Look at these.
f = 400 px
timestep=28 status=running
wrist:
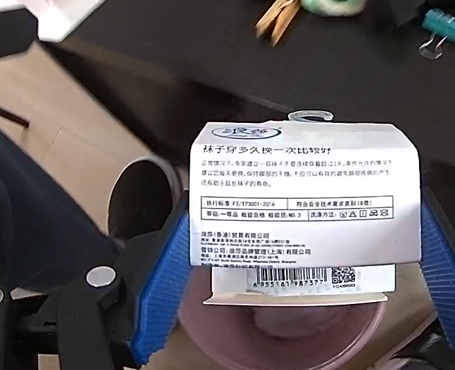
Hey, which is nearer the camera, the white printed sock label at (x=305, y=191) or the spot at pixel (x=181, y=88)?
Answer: white printed sock label at (x=305, y=191)
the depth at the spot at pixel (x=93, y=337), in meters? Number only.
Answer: 0.068
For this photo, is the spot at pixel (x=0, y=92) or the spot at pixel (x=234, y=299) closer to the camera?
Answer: spot at pixel (x=234, y=299)
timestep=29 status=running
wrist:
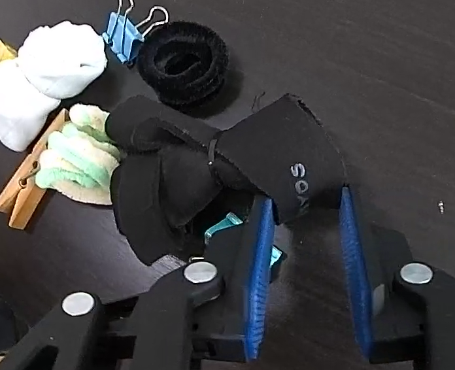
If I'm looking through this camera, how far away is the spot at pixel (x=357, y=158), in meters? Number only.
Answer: 0.150
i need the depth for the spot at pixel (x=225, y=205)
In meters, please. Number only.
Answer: 0.153
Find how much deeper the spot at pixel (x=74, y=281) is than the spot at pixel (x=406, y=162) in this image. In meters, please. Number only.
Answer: 0.023
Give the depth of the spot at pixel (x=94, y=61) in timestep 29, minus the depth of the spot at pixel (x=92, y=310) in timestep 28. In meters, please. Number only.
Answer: 0.094
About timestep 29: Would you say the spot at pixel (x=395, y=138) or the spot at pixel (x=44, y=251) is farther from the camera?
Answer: spot at pixel (x=44, y=251)
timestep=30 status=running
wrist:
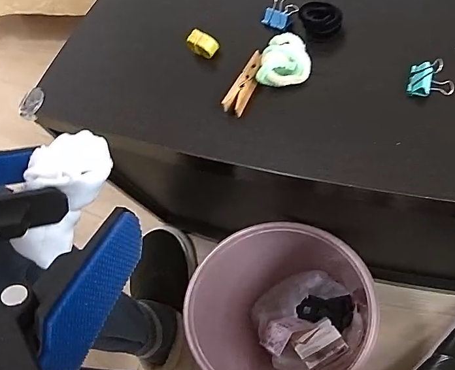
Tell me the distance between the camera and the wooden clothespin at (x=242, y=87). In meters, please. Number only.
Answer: 0.312
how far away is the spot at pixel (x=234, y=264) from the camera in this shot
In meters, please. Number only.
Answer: 0.499
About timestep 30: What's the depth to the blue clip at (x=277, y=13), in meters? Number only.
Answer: 0.336
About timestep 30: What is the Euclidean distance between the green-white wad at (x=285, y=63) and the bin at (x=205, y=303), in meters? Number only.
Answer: 0.311
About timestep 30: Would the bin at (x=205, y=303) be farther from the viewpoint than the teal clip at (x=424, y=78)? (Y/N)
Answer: Y
